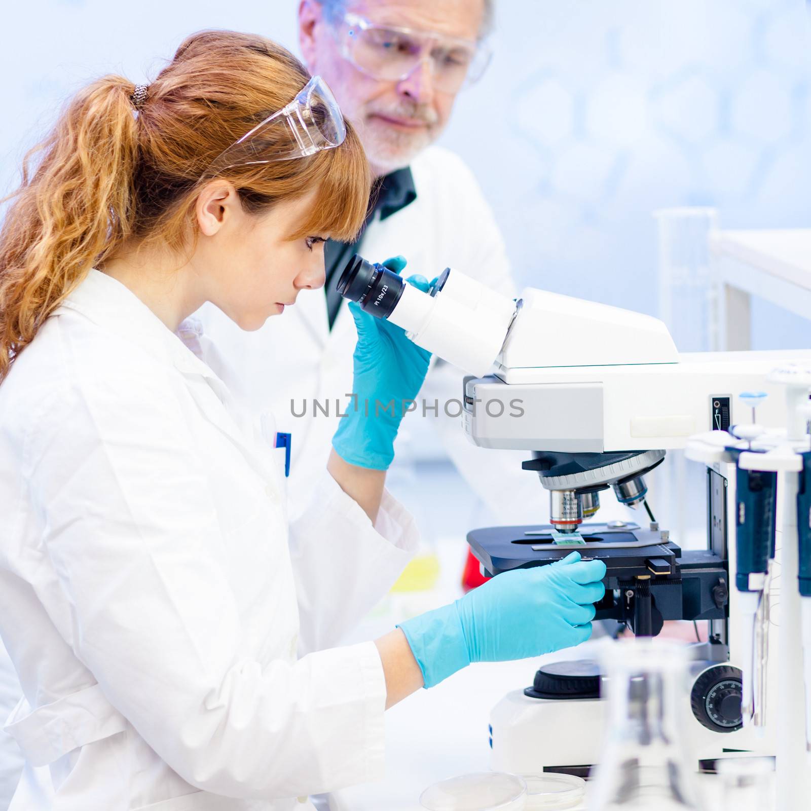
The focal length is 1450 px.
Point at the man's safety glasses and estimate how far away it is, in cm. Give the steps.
Pixel: (410, 53)
Edge pixels: (339, 39), (485, 68)
Size in pixels = √((485 − 339)² + (68 − 39)²) = 149 px
Real size ≈ 16.3 cm
Depth = focal length × real size ÷ size in pixels = 1450 × 16.3 ÷ 149 = 158.6 cm
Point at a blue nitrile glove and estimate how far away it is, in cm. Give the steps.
Pixel: (379, 384)
Edge pixels: (363, 466), (404, 259)
Size in pixels = √((404 − 363)² + (466 − 259)²) = 211 px
Real size ≈ 17.6 cm
Depth = focal length × real size ÷ size in pixels = 1450 × 17.6 ÷ 211 = 120.9 cm
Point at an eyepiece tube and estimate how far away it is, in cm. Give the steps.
Pixel: (435, 311)
Edge pixels: (340, 275), (505, 337)
Size in pixels = √((505 − 340)² + (337 − 275)²) = 176 px
Real size ≈ 12.2 cm
Depth = focal length × real size ÷ size in pixels = 1450 × 12.2 ÷ 176 = 100.5 cm
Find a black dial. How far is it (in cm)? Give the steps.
Pixel: (719, 698)
Edge pixels: (719, 664), (719, 732)
Size in pixels = 732 − 664 = 68 px
Real size ≈ 4.6 cm
Depth = focal length × real size ÷ size in pixels = 1450 × 4.6 ÷ 68 = 98.1 cm
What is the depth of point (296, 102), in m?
1.013
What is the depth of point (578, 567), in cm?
98.2
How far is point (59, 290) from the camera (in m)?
0.974
